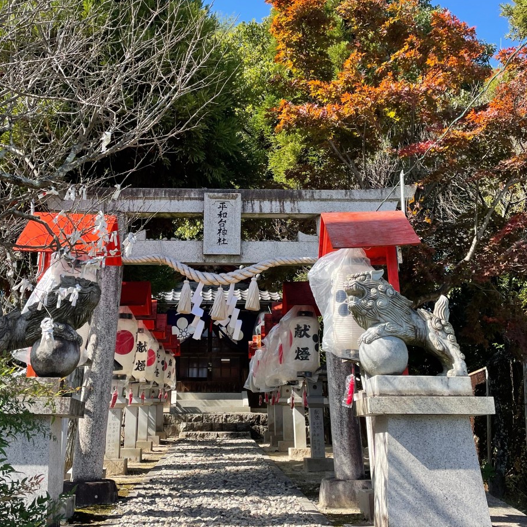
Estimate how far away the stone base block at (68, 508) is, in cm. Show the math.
Opposite edges: (68, 496), (67, 519)
True span ≈ 26.7 cm
Span in pixels = √((68 − 67)² + (519 − 496)²) = 23 px
Focal length ≈ 590 px
Distance from the camera = focal length × true span / span in pixels = 590 × 26.7 / 23 = 684.9 cm
